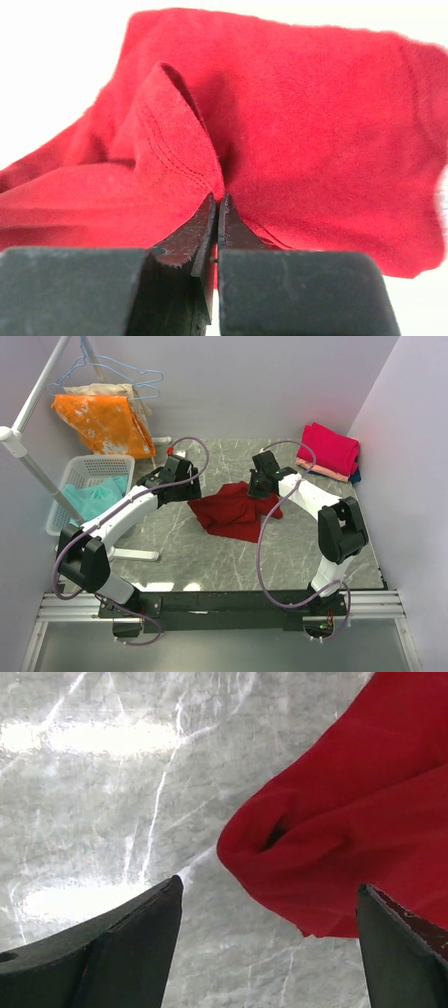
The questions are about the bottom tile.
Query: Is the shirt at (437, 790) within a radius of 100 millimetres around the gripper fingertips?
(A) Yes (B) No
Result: B
